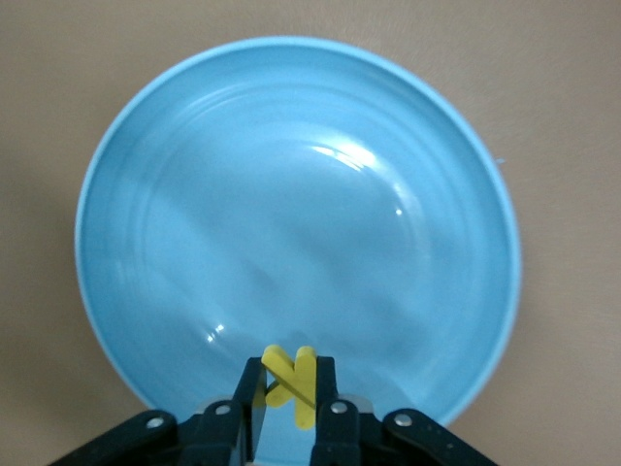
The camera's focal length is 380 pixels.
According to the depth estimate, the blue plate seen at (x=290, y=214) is eighteen centimetres from the camera.
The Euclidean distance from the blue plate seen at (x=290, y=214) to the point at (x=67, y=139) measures twelve centimetres.
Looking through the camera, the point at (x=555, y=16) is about fifteen centimetres away.
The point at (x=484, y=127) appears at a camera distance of seventeen centimetres.
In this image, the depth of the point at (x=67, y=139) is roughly nineteen centimetres.
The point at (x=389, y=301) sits eighteen centimetres from the camera.
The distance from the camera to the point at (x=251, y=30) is seventeen centimetres.
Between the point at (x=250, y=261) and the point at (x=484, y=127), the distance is twelve centimetres.
